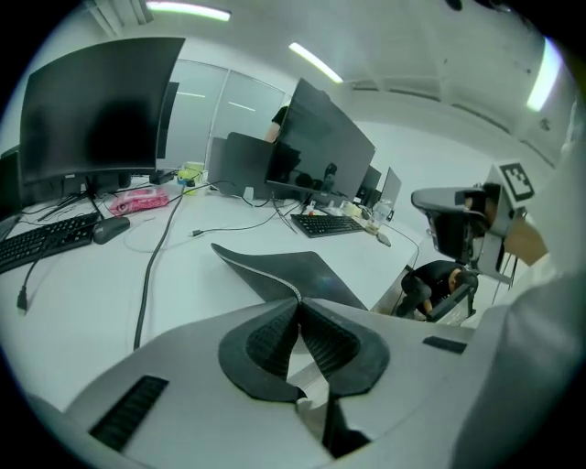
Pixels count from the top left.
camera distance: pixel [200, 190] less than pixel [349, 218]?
Yes.
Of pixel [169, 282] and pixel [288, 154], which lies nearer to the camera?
Pixel [169, 282].
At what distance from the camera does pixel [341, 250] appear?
426 mm.
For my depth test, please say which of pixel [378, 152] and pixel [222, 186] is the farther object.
Pixel [378, 152].
